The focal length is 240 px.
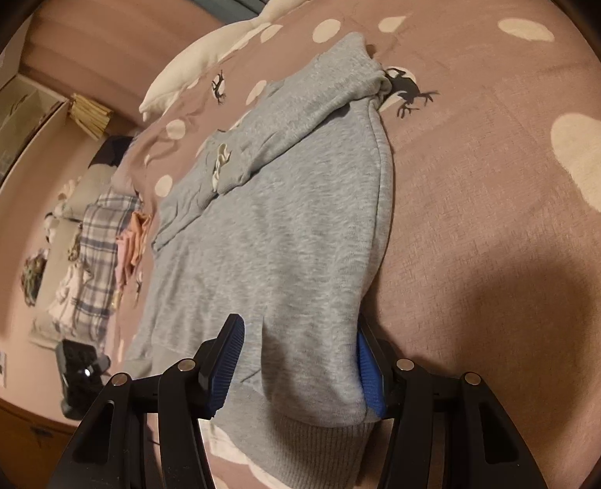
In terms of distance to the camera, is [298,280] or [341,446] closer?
[341,446]

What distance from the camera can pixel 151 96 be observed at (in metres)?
0.62

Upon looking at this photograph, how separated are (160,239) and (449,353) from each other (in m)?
0.48

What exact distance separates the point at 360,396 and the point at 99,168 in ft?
5.70

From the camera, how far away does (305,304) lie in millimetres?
121

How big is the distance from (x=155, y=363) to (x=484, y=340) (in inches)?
10.79

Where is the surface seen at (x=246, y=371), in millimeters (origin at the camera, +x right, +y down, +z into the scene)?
(-33, 78, 131)

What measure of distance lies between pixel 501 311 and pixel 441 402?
0.04 metres

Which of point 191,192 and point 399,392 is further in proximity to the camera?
point 191,192

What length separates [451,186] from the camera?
0.340ft

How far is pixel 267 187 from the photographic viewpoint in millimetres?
210

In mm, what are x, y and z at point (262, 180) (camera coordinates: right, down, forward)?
(-36, -61, 223)

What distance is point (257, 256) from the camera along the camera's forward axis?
18.0 centimetres

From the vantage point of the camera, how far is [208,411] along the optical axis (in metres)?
0.06

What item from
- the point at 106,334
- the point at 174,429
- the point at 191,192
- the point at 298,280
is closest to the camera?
the point at 174,429

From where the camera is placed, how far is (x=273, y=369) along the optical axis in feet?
0.35

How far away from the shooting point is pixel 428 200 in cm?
11.0

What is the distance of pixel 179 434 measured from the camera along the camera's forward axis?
42mm

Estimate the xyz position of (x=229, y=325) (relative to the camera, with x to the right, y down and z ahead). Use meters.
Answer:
(-0.032, 0.037, 0.102)

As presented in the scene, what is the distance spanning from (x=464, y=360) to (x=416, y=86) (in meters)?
0.19

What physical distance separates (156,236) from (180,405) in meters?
0.47

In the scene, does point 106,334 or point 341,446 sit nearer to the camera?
point 341,446

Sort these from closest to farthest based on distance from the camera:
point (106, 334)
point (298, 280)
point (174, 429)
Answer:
point (174, 429) < point (298, 280) < point (106, 334)
